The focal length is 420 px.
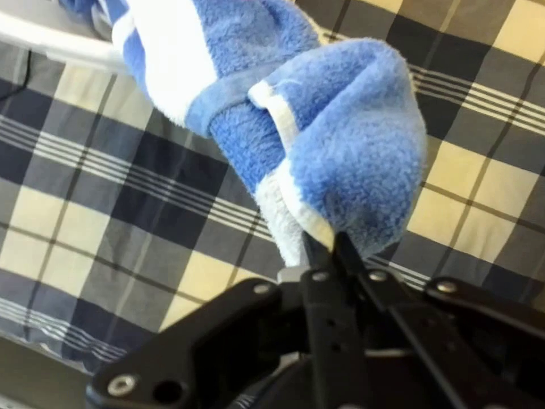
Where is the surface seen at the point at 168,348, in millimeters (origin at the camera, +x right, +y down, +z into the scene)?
(-24, 33, 93)

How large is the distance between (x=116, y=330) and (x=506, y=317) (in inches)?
28.44

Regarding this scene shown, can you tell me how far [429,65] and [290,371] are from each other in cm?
67.4

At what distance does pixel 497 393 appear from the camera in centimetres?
7.6

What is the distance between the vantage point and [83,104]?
0.680m

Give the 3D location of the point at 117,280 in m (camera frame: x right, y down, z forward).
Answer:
(-0.269, 0.133, 0.712)

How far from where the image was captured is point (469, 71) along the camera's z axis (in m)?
0.665

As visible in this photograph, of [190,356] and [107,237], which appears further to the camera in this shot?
[107,237]

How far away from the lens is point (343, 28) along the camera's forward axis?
66.0cm

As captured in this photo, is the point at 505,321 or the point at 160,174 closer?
the point at 505,321

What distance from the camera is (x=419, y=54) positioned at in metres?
0.666

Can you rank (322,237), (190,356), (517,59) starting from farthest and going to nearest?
(517,59), (322,237), (190,356)

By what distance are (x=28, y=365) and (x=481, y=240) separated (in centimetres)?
124.4

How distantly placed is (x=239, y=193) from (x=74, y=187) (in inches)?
11.11

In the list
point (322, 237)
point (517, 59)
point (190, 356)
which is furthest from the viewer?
point (517, 59)

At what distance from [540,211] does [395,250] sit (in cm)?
22.9

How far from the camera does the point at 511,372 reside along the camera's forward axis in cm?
10.7

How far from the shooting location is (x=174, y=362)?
3.51 inches

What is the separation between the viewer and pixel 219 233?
0.698 m

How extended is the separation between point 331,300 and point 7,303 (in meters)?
0.809

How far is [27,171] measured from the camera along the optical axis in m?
0.693

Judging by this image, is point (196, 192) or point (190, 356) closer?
point (190, 356)

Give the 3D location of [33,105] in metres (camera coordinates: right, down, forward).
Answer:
(-0.400, -0.166, 0.682)
